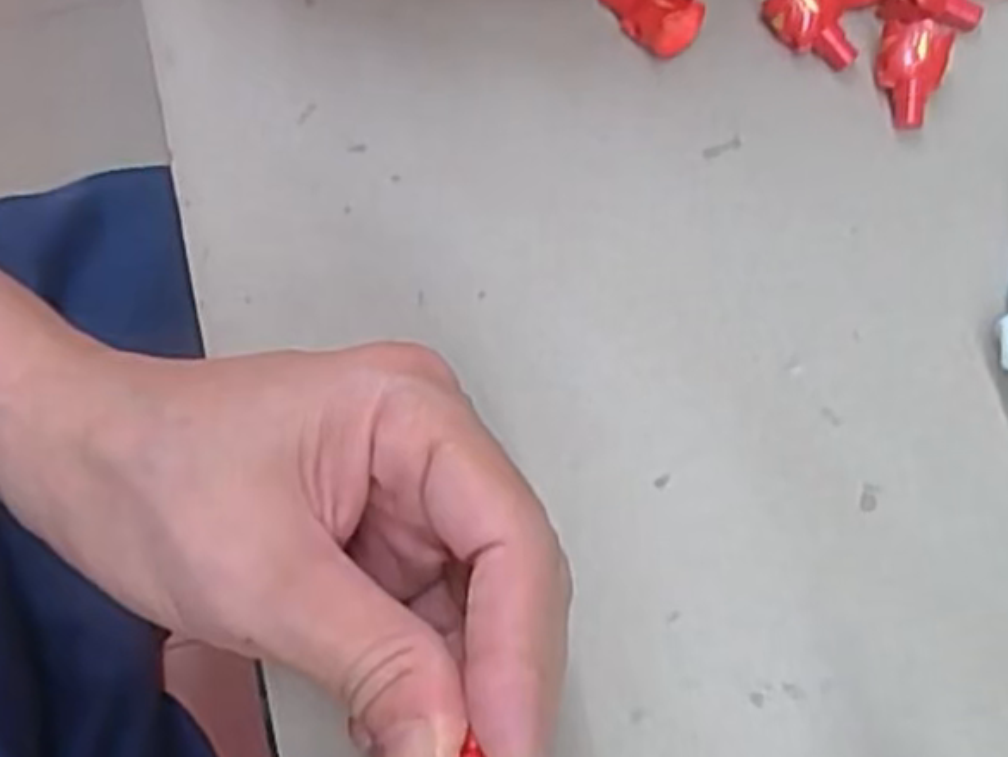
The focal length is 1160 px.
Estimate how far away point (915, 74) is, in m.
0.282
